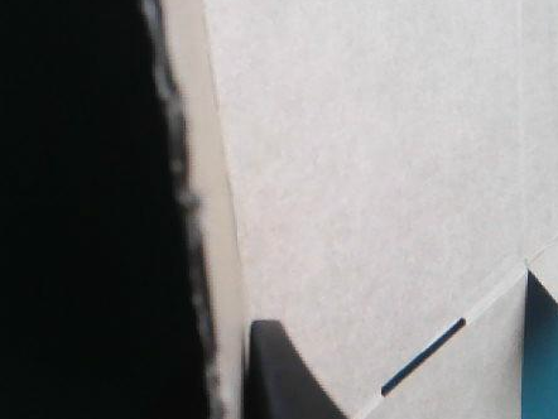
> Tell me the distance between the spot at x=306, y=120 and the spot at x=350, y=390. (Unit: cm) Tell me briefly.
Somewhere around 9.2 cm.
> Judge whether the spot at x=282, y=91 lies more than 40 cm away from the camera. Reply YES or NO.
NO
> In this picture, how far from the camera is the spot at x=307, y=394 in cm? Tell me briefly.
8.9 cm or so.
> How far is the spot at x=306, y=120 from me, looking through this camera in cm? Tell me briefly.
17.6 cm.
